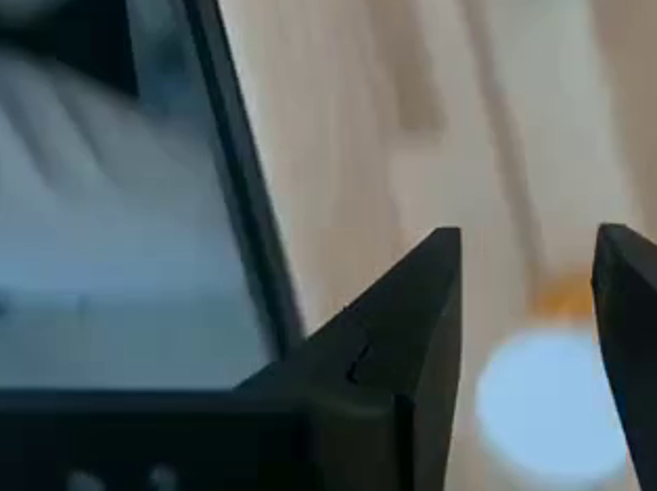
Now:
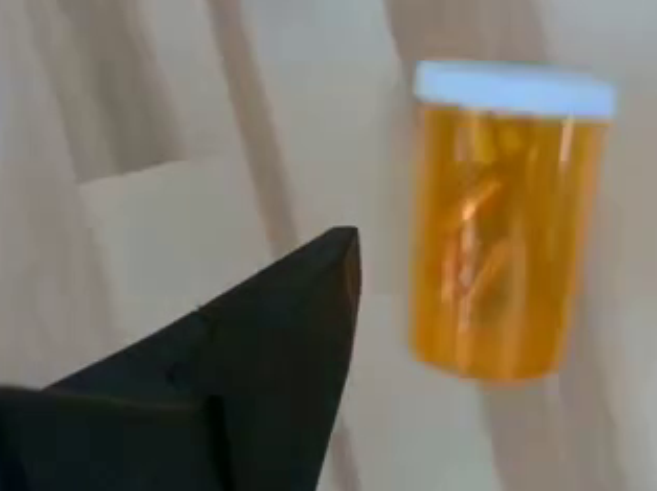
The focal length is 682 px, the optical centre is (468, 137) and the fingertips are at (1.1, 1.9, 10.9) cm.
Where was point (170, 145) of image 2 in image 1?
[438, 119]
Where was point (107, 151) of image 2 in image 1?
[397, 118]
